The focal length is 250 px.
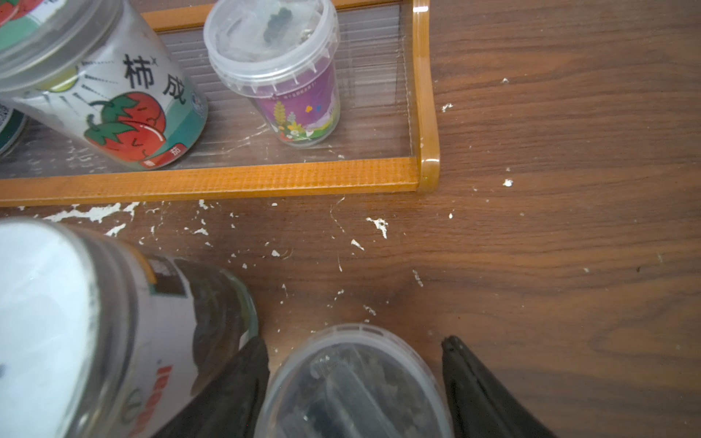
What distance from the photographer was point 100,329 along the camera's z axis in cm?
6.9

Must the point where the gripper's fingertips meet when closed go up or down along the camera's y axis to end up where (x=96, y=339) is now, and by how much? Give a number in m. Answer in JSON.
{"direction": "up", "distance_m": 0.018}

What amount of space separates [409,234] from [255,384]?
0.378ft

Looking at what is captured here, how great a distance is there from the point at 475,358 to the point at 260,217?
15.3 centimetres

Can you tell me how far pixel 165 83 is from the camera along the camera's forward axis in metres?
0.157

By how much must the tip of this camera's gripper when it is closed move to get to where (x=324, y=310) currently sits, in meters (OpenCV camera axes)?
(-0.018, 0.006, 0.060)

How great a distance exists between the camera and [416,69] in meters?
0.159

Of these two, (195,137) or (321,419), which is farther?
(195,137)

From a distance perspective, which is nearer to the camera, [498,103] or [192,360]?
[192,360]

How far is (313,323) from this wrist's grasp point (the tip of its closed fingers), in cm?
6.4

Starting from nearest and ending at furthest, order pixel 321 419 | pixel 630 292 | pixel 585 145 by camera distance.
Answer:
pixel 321 419 < pixel 630 292 < pixel 585 145

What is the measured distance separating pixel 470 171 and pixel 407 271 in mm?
80

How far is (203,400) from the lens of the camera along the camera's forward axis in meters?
0.064

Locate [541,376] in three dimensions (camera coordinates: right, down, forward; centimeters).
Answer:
(10.3, 8.2, 13.3)

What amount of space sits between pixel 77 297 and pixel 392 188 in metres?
0.141

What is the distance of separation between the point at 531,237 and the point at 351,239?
115 mm

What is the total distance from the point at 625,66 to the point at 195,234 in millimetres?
348

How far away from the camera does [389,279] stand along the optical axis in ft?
0.515

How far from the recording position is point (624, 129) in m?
0.173

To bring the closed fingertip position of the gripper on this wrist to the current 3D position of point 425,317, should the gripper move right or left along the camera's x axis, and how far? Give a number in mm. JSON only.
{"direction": "right", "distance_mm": 44}

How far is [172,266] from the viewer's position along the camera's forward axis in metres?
0.110

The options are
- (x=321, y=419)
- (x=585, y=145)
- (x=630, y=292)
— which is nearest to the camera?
(x=321, y=419)

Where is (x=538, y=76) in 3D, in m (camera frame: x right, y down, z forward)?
(0.147, -0.101, 0.193)

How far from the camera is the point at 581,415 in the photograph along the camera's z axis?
0.126 metres

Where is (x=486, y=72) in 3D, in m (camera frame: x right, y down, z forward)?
(0.109, -0.107, 0.199)

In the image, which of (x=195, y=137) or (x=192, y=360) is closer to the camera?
(x=192, y=360)

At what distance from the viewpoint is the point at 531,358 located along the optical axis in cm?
13.6
